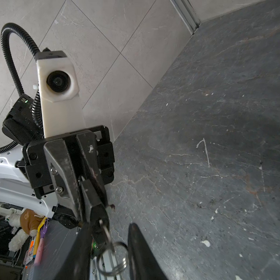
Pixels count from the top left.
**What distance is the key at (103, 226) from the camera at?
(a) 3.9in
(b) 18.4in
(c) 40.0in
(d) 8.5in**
(a) 3.9in

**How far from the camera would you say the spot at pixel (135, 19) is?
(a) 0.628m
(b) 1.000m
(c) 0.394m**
(a) 0.628m

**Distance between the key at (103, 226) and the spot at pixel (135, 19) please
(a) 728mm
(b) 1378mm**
(a) 728mm

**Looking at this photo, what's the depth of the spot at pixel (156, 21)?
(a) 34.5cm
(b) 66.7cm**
(b) 66.7cm

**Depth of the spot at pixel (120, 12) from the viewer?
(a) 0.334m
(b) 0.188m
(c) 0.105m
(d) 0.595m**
(d) 0.595m

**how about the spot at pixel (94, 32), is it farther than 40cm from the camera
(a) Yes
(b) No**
(a) Yes

